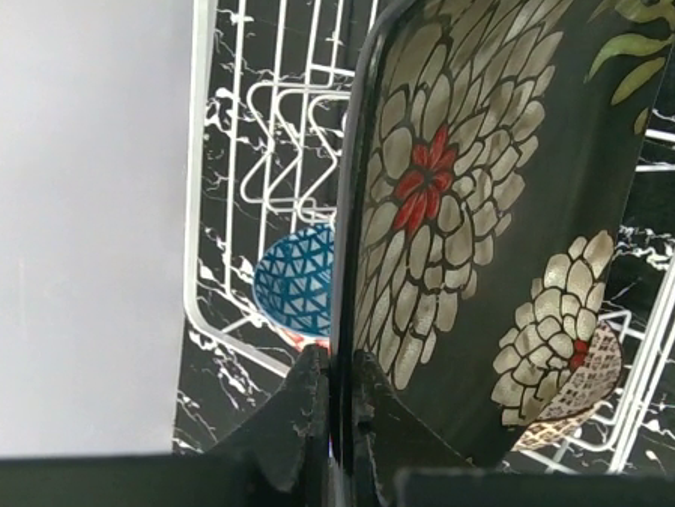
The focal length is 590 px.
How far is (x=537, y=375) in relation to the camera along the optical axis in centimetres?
26.7

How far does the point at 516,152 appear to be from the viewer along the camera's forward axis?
0.188m

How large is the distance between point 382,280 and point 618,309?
0.267 meters

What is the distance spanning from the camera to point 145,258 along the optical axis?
1.837 feet

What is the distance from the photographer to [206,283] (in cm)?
60.1

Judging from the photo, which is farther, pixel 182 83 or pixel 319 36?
pixel 182 83

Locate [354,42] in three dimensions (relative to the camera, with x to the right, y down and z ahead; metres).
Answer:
(0.012, -0.154, 0.436)

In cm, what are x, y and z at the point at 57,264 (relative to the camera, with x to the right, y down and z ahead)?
(-23.0, 0.9, 48.8)

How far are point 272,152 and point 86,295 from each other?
0.682 feet

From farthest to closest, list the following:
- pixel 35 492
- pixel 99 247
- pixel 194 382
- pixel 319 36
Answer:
pixel 194 382 → pixel 99 247 → pixel 319 36 → pixel 35 492

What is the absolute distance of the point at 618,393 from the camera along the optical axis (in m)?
0.366

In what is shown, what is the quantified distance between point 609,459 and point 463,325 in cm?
24.8

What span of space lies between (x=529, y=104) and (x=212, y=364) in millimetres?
509

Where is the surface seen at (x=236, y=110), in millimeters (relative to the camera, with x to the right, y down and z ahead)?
(-88, -125, 525)

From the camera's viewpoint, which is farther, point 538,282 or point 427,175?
point 538,282

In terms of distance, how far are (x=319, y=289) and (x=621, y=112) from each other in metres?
0.211

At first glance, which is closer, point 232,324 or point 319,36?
point 319,36

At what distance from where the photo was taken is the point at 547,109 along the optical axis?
0.632 ft

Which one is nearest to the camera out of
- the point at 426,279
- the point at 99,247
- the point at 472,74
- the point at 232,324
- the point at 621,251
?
the point at 472,74

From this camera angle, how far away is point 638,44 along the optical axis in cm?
21.1

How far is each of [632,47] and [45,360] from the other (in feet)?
1.644

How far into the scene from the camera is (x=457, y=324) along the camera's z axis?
0.660 ft

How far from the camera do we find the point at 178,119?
530 mm
